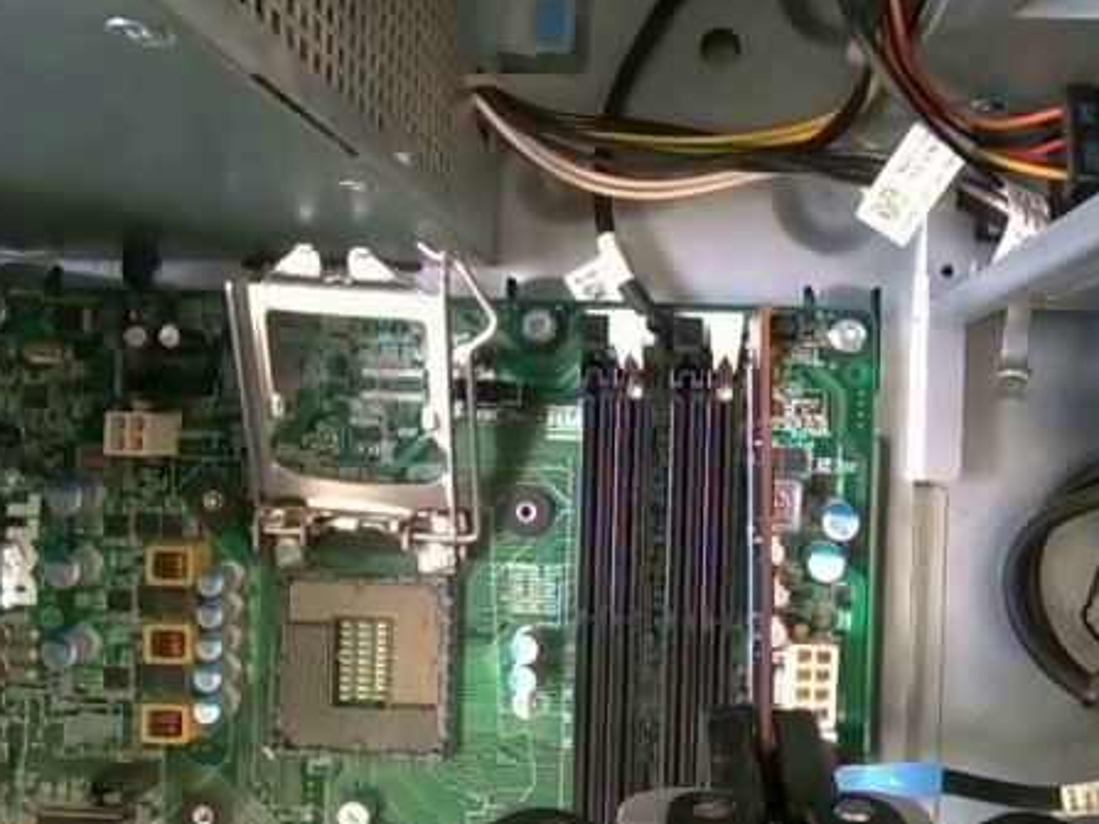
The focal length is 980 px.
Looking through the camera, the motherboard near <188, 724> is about 8.8 inches away.
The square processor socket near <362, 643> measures 1.6 inches across.
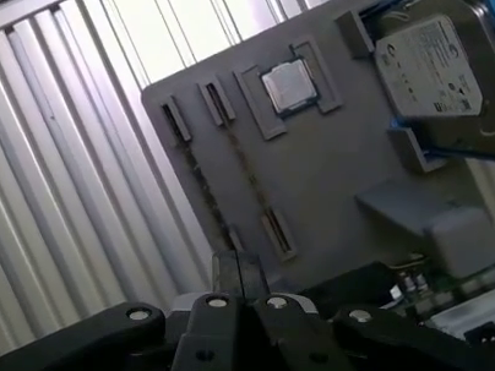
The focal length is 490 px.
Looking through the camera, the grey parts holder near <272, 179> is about 14.6 inches away.
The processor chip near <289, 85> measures 1.3 inches across.
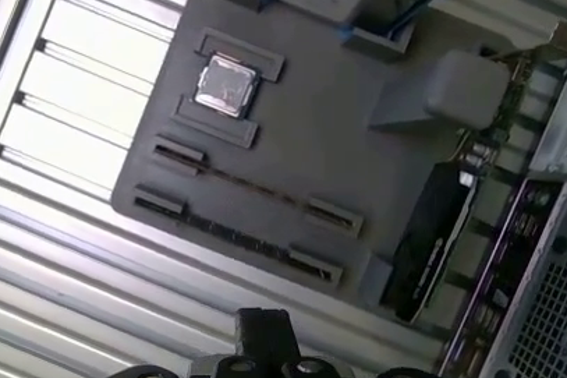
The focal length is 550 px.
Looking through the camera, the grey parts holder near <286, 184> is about 14.6 inches away.
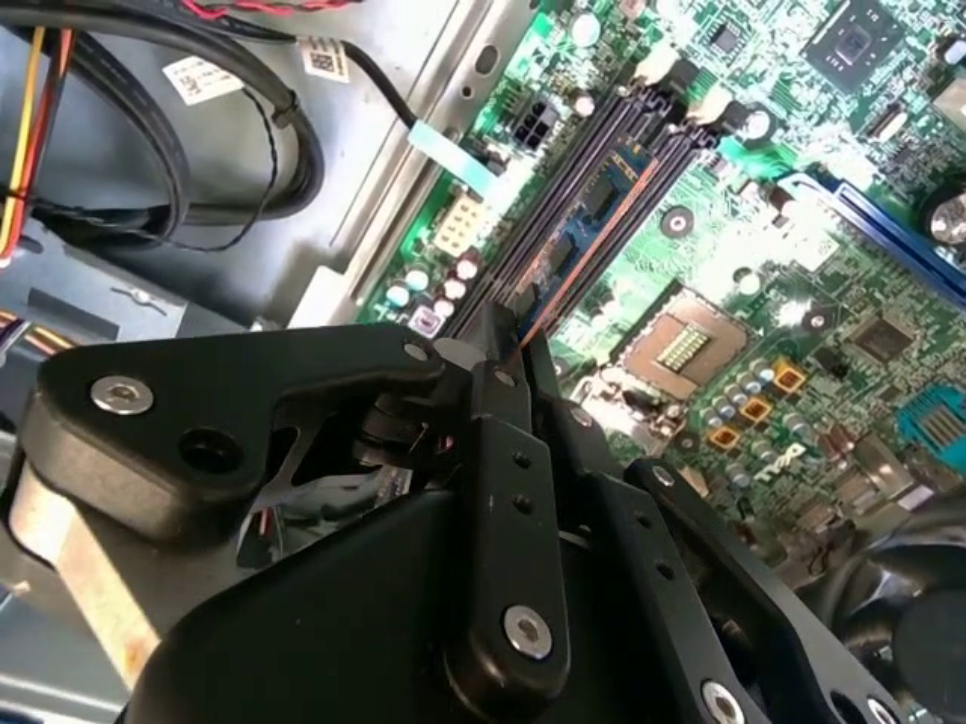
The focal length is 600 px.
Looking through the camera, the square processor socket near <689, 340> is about 9.5 inches away.
